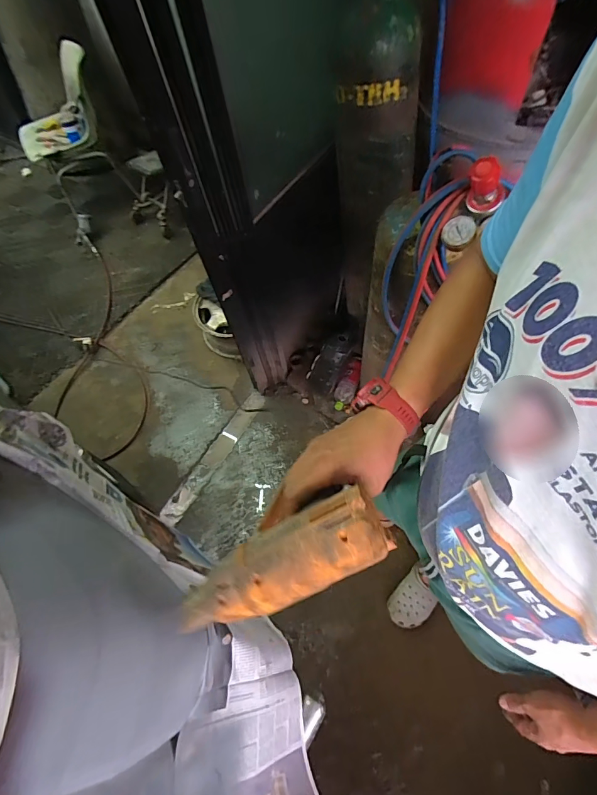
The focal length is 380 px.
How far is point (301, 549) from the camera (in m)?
0.35
